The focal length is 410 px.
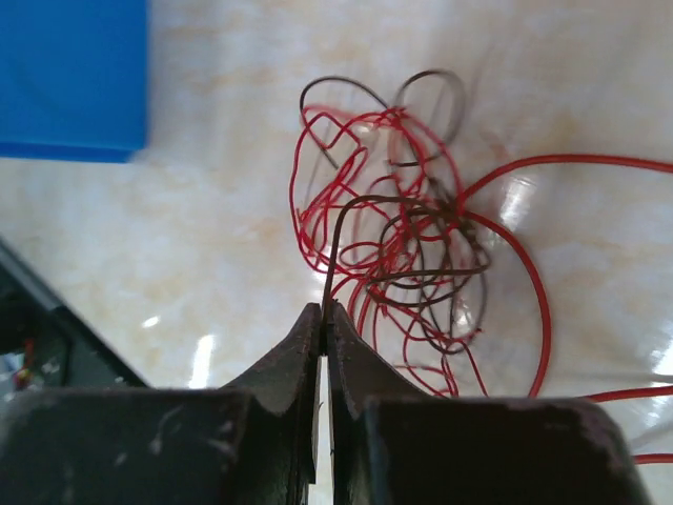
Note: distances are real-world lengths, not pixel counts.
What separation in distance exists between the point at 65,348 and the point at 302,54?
1.221 ft

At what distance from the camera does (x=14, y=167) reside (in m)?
0.438

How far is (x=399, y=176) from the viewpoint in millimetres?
203

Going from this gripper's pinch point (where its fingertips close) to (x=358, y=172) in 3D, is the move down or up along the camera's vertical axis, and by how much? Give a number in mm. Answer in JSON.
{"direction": "up", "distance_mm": 64}

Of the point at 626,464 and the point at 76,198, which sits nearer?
the point at 626,464

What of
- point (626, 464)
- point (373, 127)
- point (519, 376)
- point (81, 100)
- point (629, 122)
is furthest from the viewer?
point (81, 100)

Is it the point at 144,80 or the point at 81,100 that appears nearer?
the point at 81,100

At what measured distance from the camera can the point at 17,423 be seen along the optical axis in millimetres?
33

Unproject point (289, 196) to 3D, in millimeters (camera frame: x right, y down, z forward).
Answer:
(-27, -35, 241)

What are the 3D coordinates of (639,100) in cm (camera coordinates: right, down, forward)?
(11.1, -5.7, 14.9)

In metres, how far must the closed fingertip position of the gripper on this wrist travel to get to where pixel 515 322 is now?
0.090

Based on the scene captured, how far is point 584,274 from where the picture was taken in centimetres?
16.5

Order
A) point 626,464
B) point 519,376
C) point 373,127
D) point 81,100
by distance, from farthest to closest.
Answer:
point 81,100 > point 373,127 > point 519,376 > point 626,464

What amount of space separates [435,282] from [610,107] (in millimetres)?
99

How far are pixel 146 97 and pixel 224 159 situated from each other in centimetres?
8.9

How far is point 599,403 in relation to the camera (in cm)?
16.7

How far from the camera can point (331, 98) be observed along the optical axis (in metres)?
0.217

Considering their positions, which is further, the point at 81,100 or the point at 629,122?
the point at 81,100

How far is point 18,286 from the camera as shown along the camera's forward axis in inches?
17.76

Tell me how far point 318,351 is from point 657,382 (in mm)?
140

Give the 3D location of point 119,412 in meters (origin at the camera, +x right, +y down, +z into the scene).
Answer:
(-0.017, 0.013, 0.033)

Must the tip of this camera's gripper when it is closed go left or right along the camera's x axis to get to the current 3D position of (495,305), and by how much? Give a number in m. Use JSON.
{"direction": "right", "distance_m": 0.076}

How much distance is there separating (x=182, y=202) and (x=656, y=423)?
290mm

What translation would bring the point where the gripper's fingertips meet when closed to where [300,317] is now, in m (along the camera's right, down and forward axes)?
(-0.008, -0.001, -0.021)

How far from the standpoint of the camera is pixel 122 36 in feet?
0.893

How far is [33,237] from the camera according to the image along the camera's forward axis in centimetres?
43.4

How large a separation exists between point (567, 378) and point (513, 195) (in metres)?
0.081
